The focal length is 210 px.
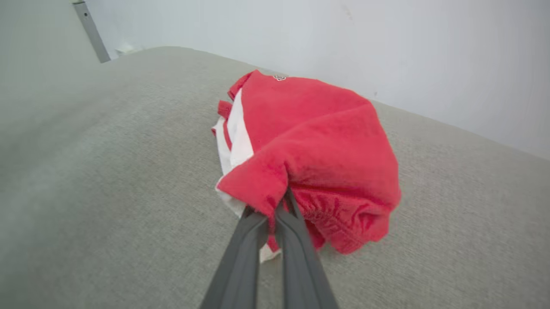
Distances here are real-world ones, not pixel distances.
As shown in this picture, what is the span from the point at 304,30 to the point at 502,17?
412mm

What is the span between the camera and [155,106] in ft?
0.901

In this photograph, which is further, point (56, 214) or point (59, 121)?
point (59, 121)

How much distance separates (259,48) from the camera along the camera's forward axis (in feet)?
2.193

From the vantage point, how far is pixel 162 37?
849 mm

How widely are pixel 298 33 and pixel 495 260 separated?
1.992 ft

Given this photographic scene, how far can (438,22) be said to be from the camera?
0.426 m

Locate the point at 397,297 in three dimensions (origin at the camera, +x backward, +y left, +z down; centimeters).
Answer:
(-13.7, -8.4, 9.7)

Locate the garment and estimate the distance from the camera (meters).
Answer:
(309, 137), 0.110 meters

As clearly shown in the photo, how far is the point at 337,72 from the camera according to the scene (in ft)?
1.961

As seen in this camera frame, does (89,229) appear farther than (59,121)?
No

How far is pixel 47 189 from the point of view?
0.629 ft

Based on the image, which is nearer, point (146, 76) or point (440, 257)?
point (440, 257)

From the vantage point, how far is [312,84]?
0.168 meters

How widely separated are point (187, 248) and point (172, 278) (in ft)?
0.070

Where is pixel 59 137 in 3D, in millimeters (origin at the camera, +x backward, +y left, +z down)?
(-237, 248, -19)

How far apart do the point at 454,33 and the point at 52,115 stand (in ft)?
2.357

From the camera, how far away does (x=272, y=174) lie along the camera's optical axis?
0.092m
